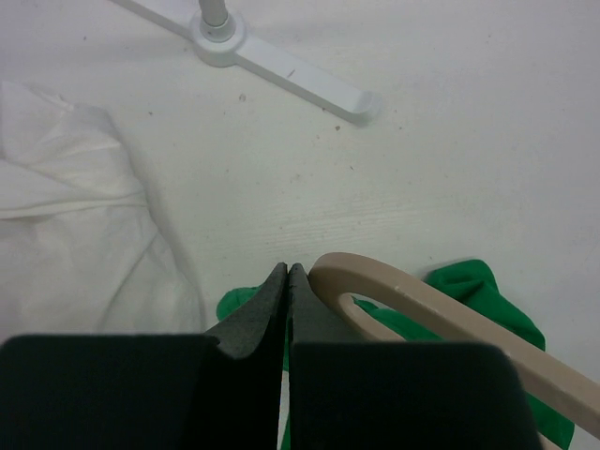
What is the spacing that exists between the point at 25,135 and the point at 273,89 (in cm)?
24.3

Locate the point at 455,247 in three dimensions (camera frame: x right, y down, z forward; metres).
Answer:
(0.163, 0.022, 0.398)

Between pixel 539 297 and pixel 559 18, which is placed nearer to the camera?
pixel 539 297

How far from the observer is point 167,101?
390mm

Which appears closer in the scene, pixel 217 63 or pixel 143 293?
pixel 143 293

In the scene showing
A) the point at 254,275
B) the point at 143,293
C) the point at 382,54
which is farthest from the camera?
the point at 382,54

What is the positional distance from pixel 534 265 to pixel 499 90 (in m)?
0.207

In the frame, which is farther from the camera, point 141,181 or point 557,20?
point 557,20

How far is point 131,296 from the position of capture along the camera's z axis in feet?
1.057

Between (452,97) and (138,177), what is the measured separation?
36.0cm

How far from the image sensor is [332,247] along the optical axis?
38.7 centimetres

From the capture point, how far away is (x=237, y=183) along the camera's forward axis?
0.386 m

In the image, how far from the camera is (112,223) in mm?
323

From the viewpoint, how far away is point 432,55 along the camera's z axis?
423 millimetres

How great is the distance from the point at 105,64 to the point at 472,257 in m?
0.449

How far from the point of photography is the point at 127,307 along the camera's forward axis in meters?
0.322

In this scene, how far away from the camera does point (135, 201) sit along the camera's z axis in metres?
0.336

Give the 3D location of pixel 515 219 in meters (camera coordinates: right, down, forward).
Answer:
(0.235, -0.009, 0.408)

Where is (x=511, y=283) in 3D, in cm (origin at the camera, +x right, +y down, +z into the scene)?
(22.6, 6.1, 39.9)

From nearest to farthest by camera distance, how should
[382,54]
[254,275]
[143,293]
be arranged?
[143,293] < [254,275] < [382,54]

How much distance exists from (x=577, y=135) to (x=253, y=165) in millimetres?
382

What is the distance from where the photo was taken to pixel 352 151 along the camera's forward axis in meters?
0.401

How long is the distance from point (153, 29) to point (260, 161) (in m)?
0.190
